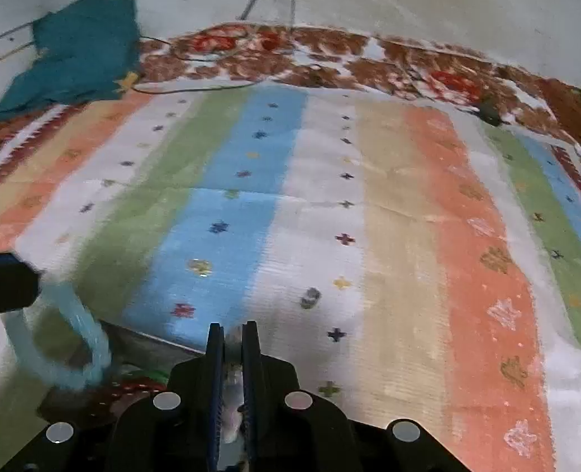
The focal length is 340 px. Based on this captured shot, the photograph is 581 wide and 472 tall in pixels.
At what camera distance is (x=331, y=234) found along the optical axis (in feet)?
1.22

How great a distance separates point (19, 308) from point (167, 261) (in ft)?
0.82

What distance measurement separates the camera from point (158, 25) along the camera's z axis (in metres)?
0.92

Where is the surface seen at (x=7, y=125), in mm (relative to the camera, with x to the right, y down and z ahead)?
(-688, -293, 609)

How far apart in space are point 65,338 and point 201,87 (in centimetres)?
62.2

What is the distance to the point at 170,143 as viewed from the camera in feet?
1.70

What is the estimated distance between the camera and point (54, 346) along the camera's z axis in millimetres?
246

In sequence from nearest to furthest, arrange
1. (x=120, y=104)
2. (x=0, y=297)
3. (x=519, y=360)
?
(x=0, y=297) → (x=519, y=360) → (x=120, y=104)

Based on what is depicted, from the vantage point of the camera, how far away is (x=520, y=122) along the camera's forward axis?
0.68 meters

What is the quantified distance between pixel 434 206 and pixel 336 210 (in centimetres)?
13.5

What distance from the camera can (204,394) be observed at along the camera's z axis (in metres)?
0.08

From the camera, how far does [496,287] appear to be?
1.081 feet

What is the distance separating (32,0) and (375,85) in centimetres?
122.5

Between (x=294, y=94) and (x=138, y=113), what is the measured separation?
321 millimetres

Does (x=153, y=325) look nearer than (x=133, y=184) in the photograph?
Yes

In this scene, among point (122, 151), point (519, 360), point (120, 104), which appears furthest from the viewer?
point (120, 104)

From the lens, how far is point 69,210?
0.39 m

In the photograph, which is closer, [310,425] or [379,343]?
[310,425]

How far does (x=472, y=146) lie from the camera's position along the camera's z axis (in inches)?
22.02

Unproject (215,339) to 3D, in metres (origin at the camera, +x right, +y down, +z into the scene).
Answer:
(-0.024, 0.034, 0.107)

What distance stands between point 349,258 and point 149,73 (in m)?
0.77

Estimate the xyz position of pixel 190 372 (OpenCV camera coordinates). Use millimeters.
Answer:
(-27, 38, 87)

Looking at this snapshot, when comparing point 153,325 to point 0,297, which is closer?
point 0,297
